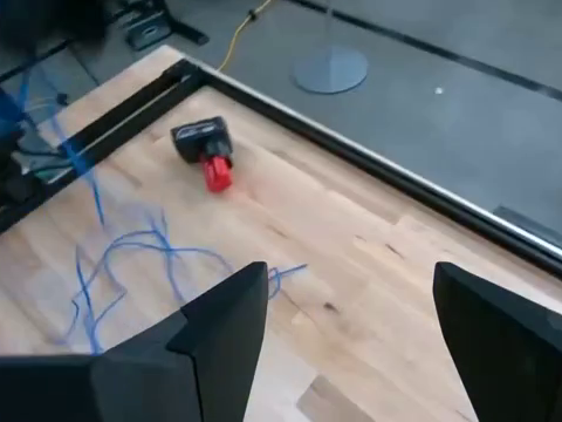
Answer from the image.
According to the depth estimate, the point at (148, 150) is 69 cm from the camera.
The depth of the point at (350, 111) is 180 cm.
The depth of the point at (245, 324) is 8 cm.
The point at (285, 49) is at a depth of 216 cm.
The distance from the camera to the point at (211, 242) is 56 cm.
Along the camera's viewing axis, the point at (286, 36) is 223 cm out.
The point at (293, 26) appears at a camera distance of 228 cm.
